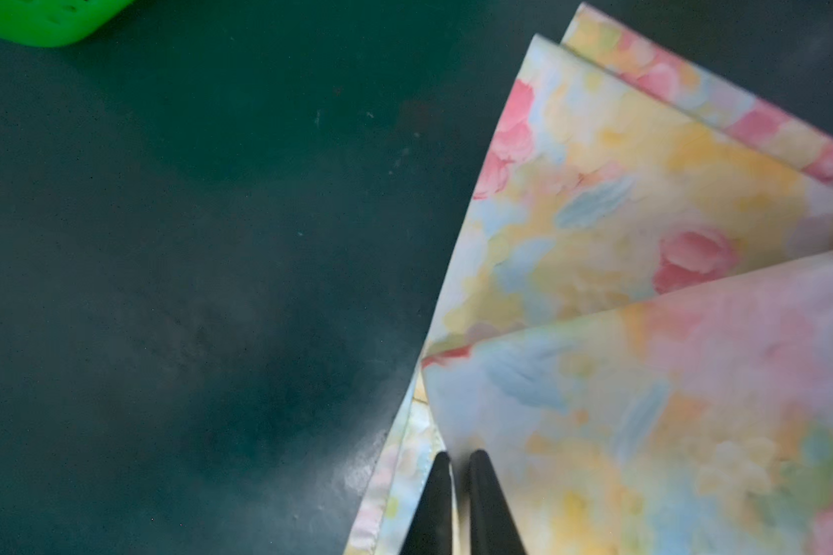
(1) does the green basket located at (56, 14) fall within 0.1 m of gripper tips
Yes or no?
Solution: no
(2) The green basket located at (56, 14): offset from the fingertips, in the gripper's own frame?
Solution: 0.152 m left; 0.117 m up; 0.095 m forward
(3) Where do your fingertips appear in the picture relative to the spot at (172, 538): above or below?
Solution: above
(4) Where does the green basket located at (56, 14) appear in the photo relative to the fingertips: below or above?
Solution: above
